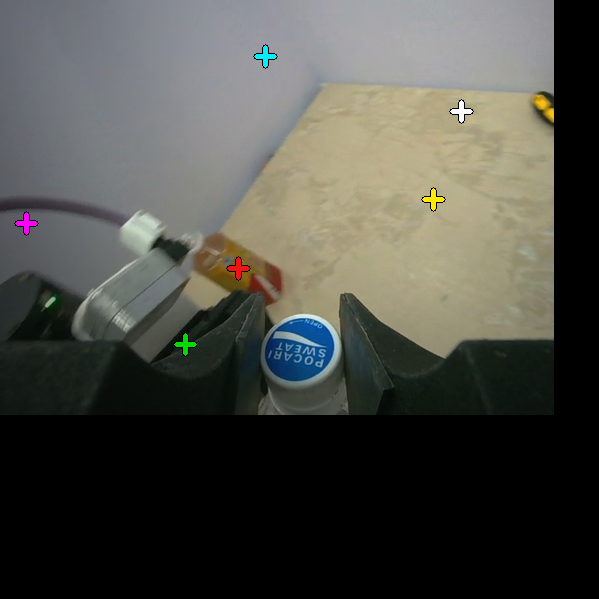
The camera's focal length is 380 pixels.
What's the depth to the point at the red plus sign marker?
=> The depth at the point at the red plus sign marker is 541 mm.
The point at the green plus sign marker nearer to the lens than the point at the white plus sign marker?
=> Yes.
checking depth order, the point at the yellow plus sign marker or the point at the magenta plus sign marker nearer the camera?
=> In the depth comparison of the point at the yellow plus sign marker and the point at the magenta plus sign marker, the closer one is the point at the yellow plus sign marker.
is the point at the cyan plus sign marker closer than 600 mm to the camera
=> No.
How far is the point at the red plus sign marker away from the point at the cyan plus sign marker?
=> The 3D distance between the point at the red plus sign marker and the point at the cyan plus sign marker comes to 463 mm.
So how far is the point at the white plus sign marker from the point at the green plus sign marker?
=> distance from the point at the white plus sign marker to the point at the green plus sign marker is roughly 555 mm
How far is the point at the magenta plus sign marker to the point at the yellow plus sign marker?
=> The point at the magenta plus sign marker and the point at the yellow plus sign marker sit about 628 mm from each other.
